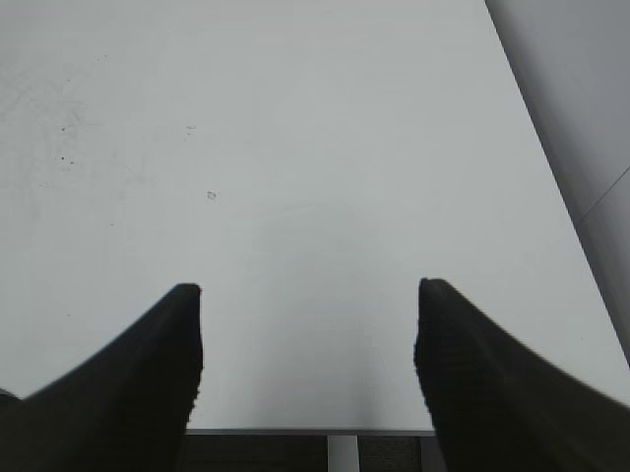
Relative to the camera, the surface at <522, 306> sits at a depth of 373 mm.
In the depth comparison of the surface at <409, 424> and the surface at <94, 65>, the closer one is the surface at <409, 424>.
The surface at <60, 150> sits 417 mm from the camera.
